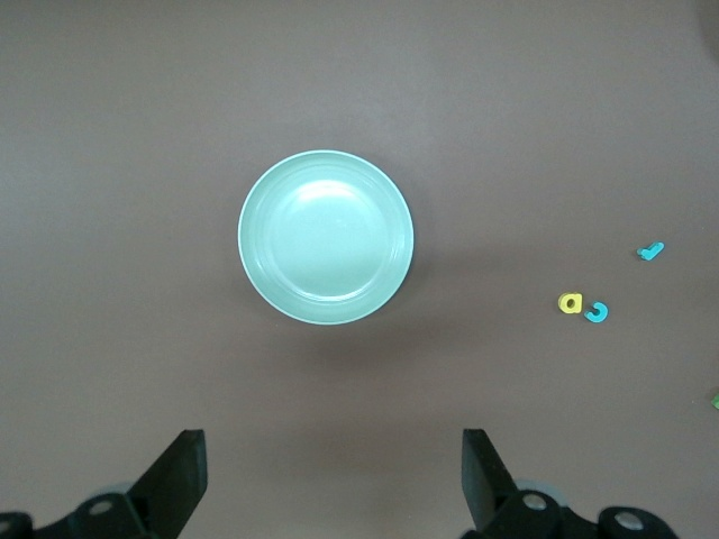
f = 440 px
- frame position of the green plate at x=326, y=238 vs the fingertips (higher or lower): higher
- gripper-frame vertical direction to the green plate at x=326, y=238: up
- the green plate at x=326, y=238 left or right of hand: left
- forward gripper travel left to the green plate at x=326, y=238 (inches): 14
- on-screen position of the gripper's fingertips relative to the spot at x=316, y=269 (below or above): below
